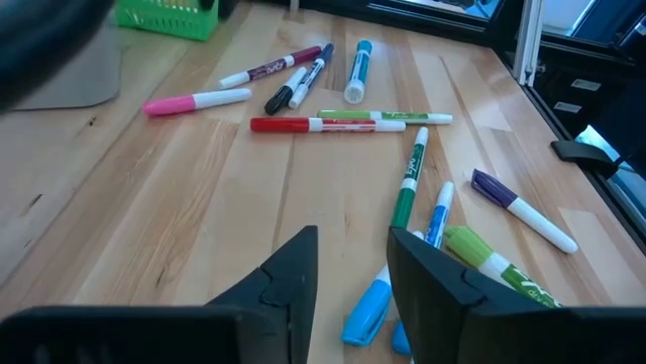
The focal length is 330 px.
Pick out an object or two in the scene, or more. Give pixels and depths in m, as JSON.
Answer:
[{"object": "blue marker", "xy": [368, 309], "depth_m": 0.167}]

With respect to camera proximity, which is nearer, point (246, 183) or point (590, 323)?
point (590, 323)

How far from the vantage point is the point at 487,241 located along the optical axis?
0.742 feet

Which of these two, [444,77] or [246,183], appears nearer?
[246,183]

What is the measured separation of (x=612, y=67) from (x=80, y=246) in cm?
69.5

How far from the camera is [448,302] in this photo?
6.6 cm

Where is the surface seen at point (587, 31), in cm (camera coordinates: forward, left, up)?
(224.9, -182.5, 106.5)

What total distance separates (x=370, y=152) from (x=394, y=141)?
0.030 meters

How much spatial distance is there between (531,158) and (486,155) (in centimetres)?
5.1

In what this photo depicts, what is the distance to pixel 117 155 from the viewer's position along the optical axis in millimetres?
220

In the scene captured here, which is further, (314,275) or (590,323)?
(314,275)

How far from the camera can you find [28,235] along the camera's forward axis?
0.171 m

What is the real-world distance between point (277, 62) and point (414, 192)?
0.196 m

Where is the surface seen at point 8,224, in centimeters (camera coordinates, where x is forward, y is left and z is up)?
(17.2, 16.9, -2.1)

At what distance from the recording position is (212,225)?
19.5 centimetres

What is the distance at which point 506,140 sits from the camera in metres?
0.324

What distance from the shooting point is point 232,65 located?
328mm

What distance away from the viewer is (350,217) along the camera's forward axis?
0.219 meters
